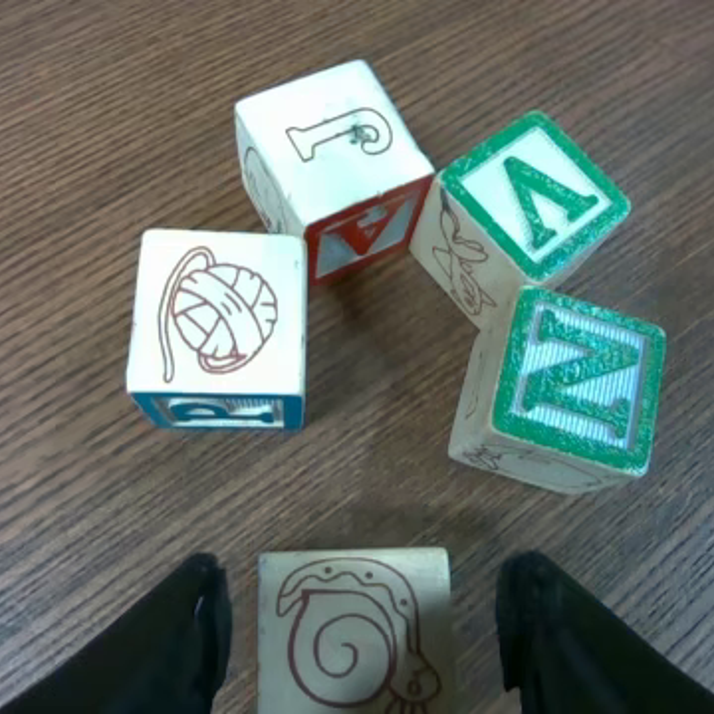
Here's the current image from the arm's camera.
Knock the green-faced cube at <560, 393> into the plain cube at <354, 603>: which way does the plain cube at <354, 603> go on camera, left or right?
left
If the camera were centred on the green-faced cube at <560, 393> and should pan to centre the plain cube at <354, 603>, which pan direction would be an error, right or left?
right
